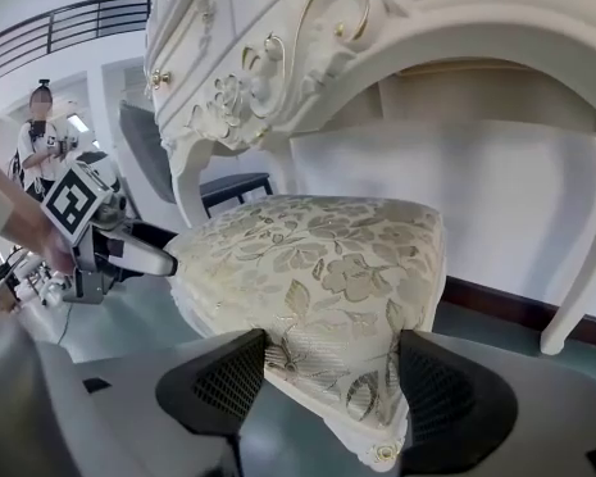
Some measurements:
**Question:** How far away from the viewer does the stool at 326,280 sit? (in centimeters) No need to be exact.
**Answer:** 10

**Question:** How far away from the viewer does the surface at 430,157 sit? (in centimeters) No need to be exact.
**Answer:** 38

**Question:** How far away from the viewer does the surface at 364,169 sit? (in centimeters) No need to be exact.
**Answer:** 54

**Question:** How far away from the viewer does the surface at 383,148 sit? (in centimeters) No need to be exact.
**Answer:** 46

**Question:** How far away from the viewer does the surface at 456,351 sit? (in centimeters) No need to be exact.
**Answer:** 5

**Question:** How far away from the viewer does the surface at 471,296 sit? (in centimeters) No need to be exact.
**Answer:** 40

